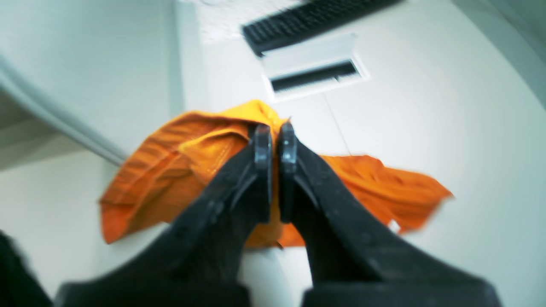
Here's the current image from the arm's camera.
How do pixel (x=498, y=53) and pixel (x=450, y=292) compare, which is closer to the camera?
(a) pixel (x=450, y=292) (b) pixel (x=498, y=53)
a

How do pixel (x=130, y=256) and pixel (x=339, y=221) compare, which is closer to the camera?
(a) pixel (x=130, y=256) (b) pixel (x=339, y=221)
b

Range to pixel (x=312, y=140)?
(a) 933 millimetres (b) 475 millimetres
b

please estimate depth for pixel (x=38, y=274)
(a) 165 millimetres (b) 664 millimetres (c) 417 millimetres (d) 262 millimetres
c

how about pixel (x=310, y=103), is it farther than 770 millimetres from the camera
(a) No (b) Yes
a

